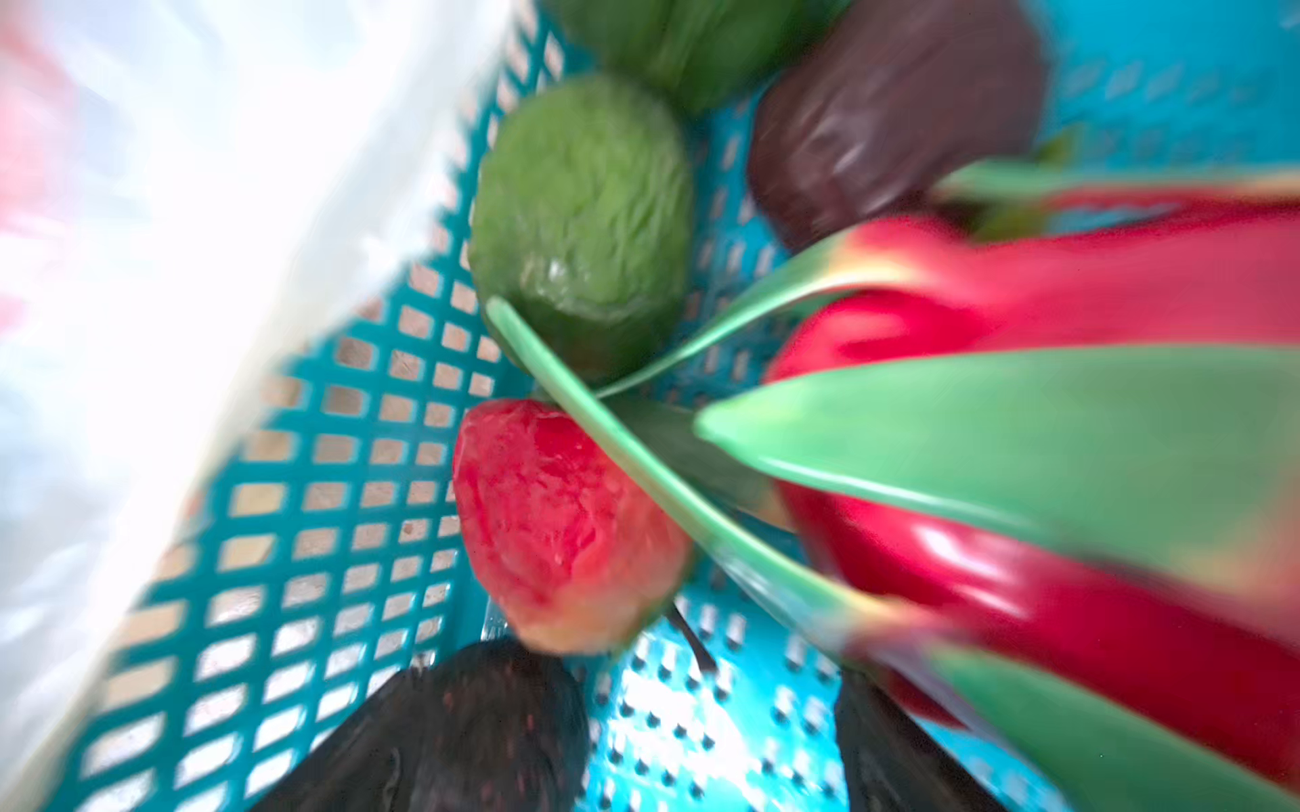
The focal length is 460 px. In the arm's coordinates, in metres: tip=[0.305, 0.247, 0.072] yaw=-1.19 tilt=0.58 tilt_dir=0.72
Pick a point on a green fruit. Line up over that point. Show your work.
Green fruit: pixel (584, 207)
Spot straight below the gripper: (670, 606)
Error right in the image ~ -0.011 m
Error up in the image ~ 0.095 m
Image right, in the arm's axes = (cos(yaw), sin(yaw)) = (cos(-1.19), sin(-1.19)) = (0.372, -0.928)
Image up, in the arm's axes = (-sin(yaw), cos(yaw)) = (0.928, 0.372)
Move = error right * image right + error up * image up = -0.011 * (0.372, -0.928) + 0.095 * (0.928, 0.372) = (0.084, 0.046) m
Goal = tip + move = (0.305, 0.247) + (0.084, 0.046) = (0.389, 0.293) m
Distance to move = sqrt(0.084**2 + 0.046**2) = 0.096 m
Lined up before moving (within 0.02 m)? 0.096 >= 0.02, so no
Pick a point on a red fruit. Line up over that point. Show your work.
Red fruit: pixel (579, 556)
Spot straight below the gripper: (670, 606)
Error right in the image ~ -0.014 m
Error up in the image ~ 0.023 m
Image right, in the arm's axes = (cos(yaw), sin(yaw)) = (cos(-1.19), sin(-1.19)) = (0.372, -0.928)
Image up, in the arm's axes = (-sin(yaw), cos(yaw)) = (0.928, 0.372)
Move = error right * image right + error up * image up = -0.014 * (0.372, -0.928) + 0.023 * (0.928, 0.372) = (0.016, 0.022) m
Goal = tip + move = (0.305, 0.247) + (0.016, 0.022) = (0.321, 0.269) m
Distance to move = sqrt(0.016**2 + 0.022**2) = 0.027 m
Lined up before moving (within 0.02 m)? 0.027 >= 0.02, so no
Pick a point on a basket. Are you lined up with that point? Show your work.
Basket: pixel (354, 517)
Spot straight below the gripper: (670, 606)
Error right in the image ~ -0.075 m
Error up in the image ~ 0.029 m
Image right, in the arm's axes = (cos(yaw), sin(yaw)) = (cos(-1.19), sin(-1.19)) = (0.372, -0.928)
Image up, in the arm's axes = (-sin(yaw), cos(yaw)) = (0.928, 0.372)
Move = error right * image right + error up * image up = -0.075 * (0.372, -0.928) + 0.029 * (0.928, 0.372) = (-0.001, 0.080) m
Goal = tip + move = (0.305, 0.247) + (-0.001, 0.080) = (0.304, 0.327) m
Distance to move = sqrt((-0.001)**2 + 0.080**2) = 0.080 m
Lined up (within 0.02 m)? 0.080 >= 0.02, so no
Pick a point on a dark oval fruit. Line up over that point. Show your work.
Dark oval fruit: pixel (918, 91)
Spot straight below the gripper: (670, 606)
Error right in the image ~ 0.059 m
Error up in the image ~ 0.115 m
Image right, in the arm's axes = (cos(yaw), sin(yaw)) = (cos(-1.19), sin(-1.19)) = (0.372, -0.928)
Image up, in the arm's axes = (-sin(yaw), cos(yaw)) = (0.928, 0.372)
Move = error right * image right + error up * image up = 0.059 * (0.372, -0.928) + 0.115 * (0.928, 0.372) = (0.129, -0.012) m
Goal = tip + move = (0.305, 0.247) + (0.129, -0.012) = (0.434, 0.235) m
Distance to move = sqrt(0.129**2 + (-0.012)**2) = 0.130 m
Lined up before moving (within 0.02 m)? 0.130 >= 0.02, so no
